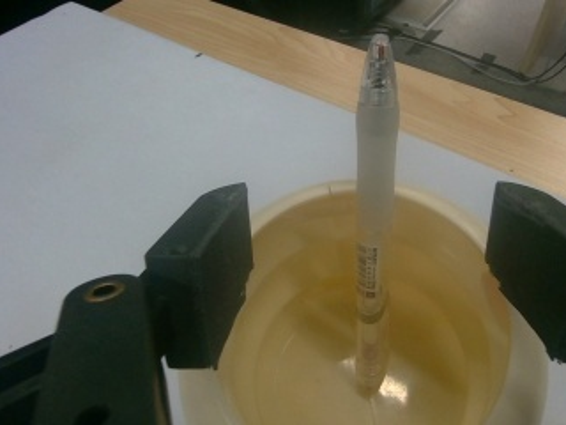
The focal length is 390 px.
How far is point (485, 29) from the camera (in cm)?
158.1
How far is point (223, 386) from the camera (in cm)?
8.3
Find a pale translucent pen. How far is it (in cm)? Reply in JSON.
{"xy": [375, 146], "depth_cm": 10.1}
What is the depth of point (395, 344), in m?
0.186
